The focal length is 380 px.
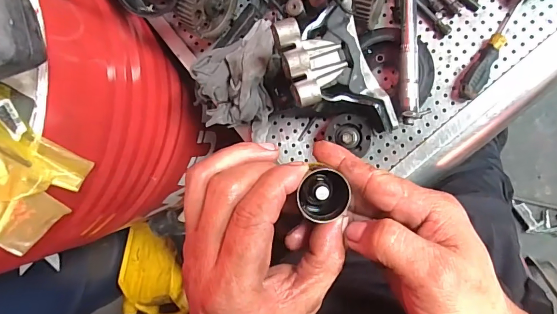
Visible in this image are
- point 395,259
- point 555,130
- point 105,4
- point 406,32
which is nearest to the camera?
point 395,259

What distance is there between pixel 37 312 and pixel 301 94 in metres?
1.028

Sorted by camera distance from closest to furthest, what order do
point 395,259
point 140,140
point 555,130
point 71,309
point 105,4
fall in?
1. point 395,259
2. point 105,4
3. point 140,140
4. point 555,130
5. point 71,309

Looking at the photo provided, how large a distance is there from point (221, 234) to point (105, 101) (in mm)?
423

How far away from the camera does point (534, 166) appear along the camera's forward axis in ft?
3.564

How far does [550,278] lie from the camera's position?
99.7 cm

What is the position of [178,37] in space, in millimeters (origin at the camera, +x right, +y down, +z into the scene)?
(-166, -204, 658)

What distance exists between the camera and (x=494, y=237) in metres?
0.490

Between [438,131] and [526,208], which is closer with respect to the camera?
[438,131]

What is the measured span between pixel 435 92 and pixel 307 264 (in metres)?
0.430

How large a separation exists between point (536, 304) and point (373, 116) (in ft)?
0.987

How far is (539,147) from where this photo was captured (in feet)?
3.513

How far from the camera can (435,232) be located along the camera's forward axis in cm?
20.7

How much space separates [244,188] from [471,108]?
461mm

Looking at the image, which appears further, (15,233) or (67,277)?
(67,277)

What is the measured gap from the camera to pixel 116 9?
0.610 metres

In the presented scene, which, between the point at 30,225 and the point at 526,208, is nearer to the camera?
the point at 30,225

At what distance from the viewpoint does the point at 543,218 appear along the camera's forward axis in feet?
3.580

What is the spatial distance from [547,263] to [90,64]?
4.093ft

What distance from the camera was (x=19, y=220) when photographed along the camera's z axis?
475 mm

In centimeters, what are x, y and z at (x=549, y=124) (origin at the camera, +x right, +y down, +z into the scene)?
(80.6, -9.6, 105.3)

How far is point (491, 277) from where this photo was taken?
0.198m

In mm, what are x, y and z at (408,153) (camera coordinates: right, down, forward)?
(203, -6, 575)
